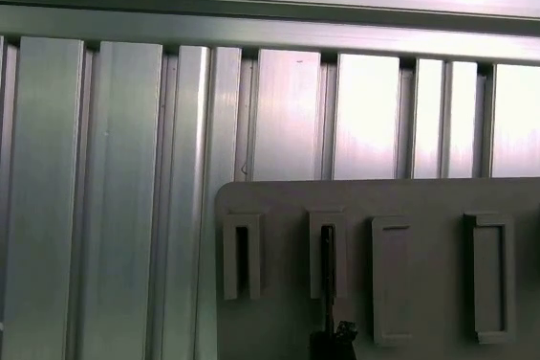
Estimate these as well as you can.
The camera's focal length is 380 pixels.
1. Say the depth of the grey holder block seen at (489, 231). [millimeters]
Approximately 175 mm.
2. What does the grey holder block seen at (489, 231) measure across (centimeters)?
Somewhere near 1.8 cm.
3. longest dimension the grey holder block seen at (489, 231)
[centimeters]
Best guess, 5.9 cm.
